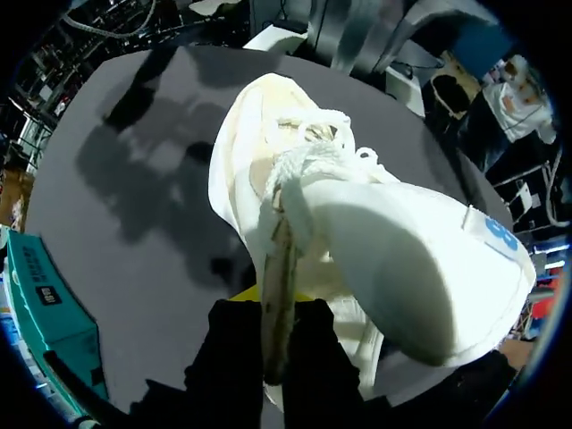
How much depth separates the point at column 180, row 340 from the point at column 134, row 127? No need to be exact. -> 5 cm
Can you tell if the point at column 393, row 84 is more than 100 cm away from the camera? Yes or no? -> no
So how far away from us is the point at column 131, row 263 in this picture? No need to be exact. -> 20 cm
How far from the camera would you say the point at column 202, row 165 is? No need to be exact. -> 23 cm
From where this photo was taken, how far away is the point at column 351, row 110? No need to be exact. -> 26 cm
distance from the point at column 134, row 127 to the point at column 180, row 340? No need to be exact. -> 35 cm
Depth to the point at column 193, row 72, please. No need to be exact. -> 26 cm
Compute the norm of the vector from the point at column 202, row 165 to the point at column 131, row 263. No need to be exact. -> 17 cm
